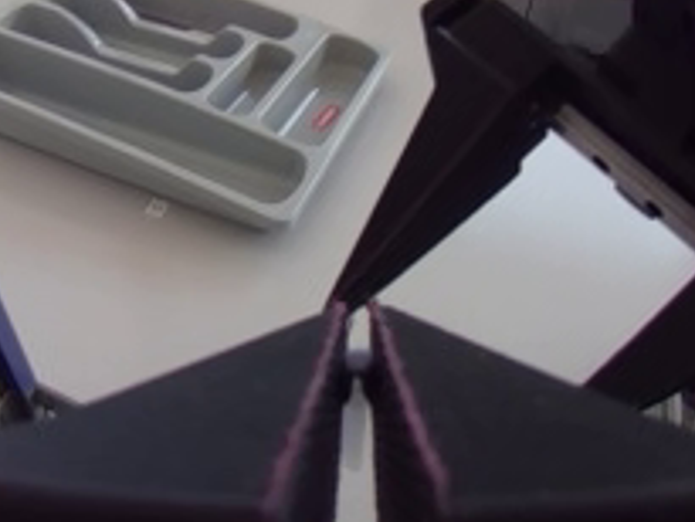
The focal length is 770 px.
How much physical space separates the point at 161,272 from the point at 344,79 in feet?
0.994

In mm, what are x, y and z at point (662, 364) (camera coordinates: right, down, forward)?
(73, 26, 170)

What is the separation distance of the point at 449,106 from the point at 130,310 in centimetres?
37.0

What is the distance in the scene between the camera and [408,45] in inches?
32.45

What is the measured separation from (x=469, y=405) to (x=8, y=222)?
1.830ft

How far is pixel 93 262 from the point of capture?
0.538 metres

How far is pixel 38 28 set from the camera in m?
0.692

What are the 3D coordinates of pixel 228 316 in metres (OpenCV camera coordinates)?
(-0.081, 0.039, 0.524)

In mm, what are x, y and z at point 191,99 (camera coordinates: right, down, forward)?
(-130, -131, 618)

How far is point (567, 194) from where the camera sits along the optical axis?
2.197 ft

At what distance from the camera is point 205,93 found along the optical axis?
0.628m

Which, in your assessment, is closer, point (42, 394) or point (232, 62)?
point (42, 394)

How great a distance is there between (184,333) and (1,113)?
0.856 feet

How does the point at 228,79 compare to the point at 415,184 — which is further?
the point at 228,79

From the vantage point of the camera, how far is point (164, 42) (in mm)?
738

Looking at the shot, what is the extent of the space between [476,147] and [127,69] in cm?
57.7

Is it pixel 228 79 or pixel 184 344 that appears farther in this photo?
pixel 228 79

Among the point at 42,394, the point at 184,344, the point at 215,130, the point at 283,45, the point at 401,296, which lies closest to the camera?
the point at 42,394

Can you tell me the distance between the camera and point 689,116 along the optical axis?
0.566 ft

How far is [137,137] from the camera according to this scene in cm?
64.3

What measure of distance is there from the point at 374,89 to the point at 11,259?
1.284 ft

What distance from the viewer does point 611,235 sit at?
635mm

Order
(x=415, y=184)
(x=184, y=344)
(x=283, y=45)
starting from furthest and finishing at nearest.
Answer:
(x=283, y=45)
(x=184, y=344)
(x=415, y=184)
